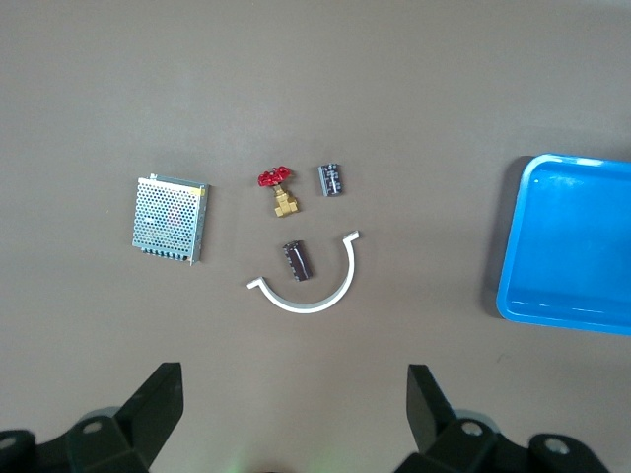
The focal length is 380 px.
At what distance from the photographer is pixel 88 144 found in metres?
0.617

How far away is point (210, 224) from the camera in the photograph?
63.1 centimetres

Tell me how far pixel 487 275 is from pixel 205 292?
0.473 metres

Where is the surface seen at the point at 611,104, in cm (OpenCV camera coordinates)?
(44.4, -20.6, 57.4)

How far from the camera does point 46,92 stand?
60.6 centimetres

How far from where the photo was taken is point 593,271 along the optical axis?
2.020 ft

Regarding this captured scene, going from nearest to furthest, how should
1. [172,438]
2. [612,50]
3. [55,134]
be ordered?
[612,50] < [55,134] < [172,438]

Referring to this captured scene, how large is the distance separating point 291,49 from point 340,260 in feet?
1.108

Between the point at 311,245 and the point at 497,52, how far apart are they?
409 millimetres

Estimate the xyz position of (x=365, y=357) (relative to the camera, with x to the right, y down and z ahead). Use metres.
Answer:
(0.080, 0.201, 0.660)

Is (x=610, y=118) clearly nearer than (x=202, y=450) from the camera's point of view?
Yes

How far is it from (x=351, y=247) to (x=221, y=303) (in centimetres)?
24.3

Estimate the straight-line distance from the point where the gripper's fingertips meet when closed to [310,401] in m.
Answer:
0.561

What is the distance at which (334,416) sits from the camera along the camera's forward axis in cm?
68.1

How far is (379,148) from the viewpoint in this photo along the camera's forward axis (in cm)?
59.9

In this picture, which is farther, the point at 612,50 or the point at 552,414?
the point at 552,414

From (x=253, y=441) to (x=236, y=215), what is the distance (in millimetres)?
417

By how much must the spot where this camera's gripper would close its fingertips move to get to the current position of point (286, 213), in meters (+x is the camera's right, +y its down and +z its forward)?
(-0.040, -0.105, 0.438)

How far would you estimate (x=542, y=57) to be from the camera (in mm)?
567

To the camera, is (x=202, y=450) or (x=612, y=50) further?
(x=202, y=450)

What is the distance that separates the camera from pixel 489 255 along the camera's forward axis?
2.037ft

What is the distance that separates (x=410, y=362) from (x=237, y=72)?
1.819 feet

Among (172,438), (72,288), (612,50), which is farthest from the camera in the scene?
(172,438)

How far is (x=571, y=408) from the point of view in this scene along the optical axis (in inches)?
26.00

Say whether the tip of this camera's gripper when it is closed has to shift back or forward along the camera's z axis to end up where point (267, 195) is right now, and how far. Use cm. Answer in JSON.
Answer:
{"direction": "forward", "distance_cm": 45.5}

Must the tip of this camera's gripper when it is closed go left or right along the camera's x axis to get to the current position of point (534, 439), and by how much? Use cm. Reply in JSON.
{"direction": "right", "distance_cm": 6.6}

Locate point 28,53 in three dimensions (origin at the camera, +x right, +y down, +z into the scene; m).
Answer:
(-0.457, -0.294, 0.597)
